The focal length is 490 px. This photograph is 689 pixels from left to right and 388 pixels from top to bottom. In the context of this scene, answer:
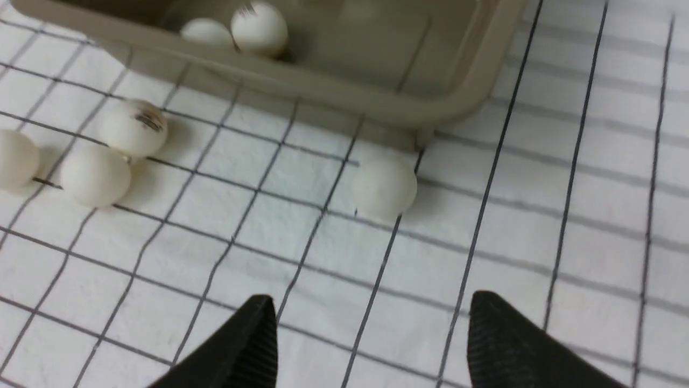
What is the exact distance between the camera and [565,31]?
0.353 metres

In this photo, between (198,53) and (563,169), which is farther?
(563,169)

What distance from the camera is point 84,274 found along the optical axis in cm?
29.8

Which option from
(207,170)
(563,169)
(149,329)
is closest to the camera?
(149,329)

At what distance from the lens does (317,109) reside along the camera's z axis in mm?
312

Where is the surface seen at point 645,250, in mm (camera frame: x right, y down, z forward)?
(162, 27, 274)

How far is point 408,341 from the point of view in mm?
262

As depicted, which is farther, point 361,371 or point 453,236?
point 453,236

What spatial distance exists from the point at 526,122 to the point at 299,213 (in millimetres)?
159

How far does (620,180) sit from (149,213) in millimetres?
293

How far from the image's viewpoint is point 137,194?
320mm

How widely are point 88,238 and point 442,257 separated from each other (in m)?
0.220

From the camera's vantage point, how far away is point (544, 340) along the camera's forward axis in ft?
0.296

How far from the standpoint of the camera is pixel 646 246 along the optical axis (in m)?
0.275

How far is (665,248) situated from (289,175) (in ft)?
0.736

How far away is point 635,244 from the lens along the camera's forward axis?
0.907 feet

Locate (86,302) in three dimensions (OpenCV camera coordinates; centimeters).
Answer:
(-15.9, 5.9, 29.0)

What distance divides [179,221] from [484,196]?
0.625 ft

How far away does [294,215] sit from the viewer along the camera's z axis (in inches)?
11.93

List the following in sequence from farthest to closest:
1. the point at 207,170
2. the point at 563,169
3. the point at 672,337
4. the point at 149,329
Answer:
the point at 207,170 → the point at 563,169 → the point at 149,329 → the point at 672,337

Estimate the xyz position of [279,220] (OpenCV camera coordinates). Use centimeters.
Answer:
(-4.7, 1.1, 30.2)

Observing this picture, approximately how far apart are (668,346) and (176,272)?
27.2cm

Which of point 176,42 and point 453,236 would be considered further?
point 453,236
